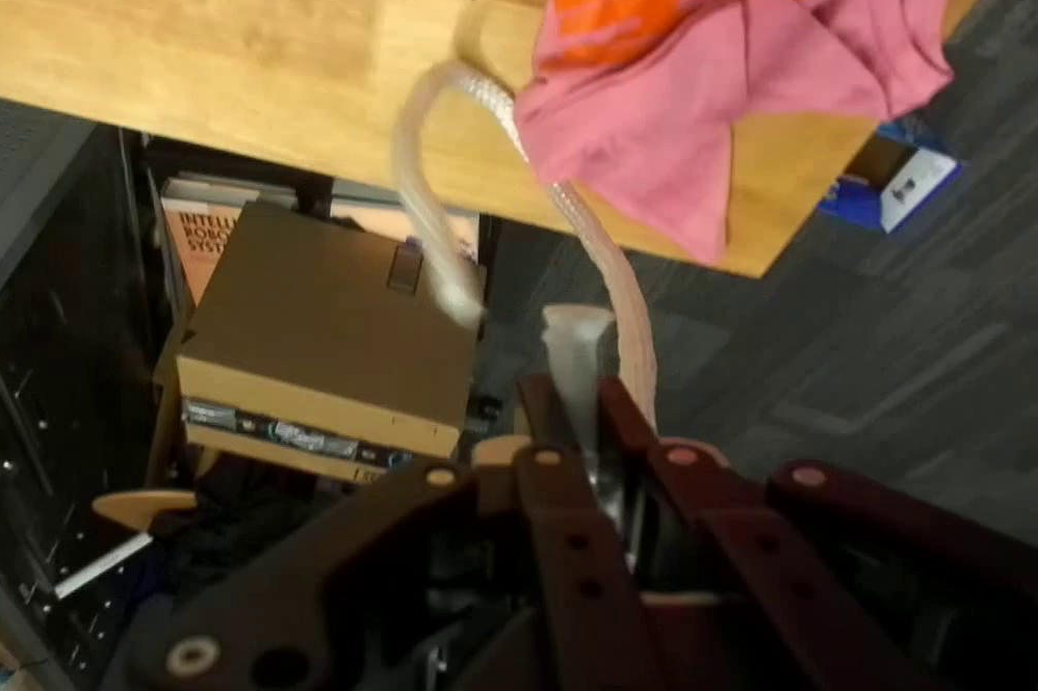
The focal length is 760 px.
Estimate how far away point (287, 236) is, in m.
1.01
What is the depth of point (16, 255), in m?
1.24
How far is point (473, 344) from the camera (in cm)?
96.8
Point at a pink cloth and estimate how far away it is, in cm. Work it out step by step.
Location: (834, 50)
Edge pixels: (517, 102), (924, 102)
Span in the image = 924 - 517 = 407 px
Real span ≈ 21.0 cm
Distance from the camera = focal length * real span / span in the image = 760 * 21.0 / 407 = 39.2 cm
